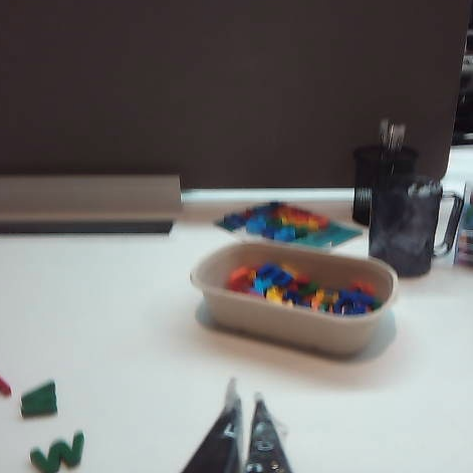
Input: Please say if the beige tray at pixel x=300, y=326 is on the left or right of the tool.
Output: The answer is right.
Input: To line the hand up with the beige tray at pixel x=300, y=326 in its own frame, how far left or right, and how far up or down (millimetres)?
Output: Move the gripper 15 millimetres right and 185 millimetres down.
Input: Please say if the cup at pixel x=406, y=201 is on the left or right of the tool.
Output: The answer is right.
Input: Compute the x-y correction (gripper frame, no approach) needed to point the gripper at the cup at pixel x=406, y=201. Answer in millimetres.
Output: The in-plane displacement from the gripper axis to the cup at pixel x=406, y=201 amounts to 126 millimetres right and 144 millimetres down.
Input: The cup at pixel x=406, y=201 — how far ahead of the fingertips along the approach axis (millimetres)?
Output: Roughly 367 millimetres.
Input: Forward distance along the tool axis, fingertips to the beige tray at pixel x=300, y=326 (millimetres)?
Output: Close to 219 millimetres.
